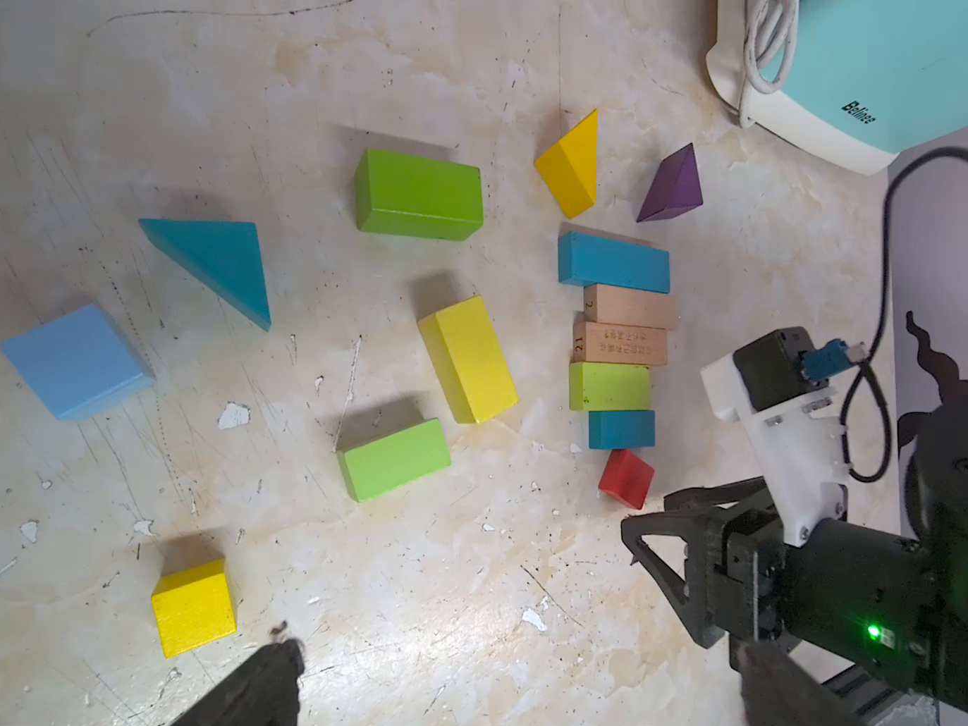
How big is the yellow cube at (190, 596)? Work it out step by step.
Physical size: about 2.9 cm
Opposite edges: (183, 572), (205, 643)
Apparent size = sqrt((205 - 183)^2 + (643 - 572)^2) = 74 px
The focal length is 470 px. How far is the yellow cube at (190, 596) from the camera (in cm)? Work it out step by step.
Depth = focal length * physical size / apparent size = 470 * 2.9 / 74 = 18.4 cm
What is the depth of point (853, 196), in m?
0.513
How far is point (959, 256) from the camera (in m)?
0.561
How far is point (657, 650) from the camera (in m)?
0.353
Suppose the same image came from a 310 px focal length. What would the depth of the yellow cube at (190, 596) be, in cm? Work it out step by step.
Depth = focal length * physical size / apparent size = 310 * 2.9 / 74 = 12.1 cm
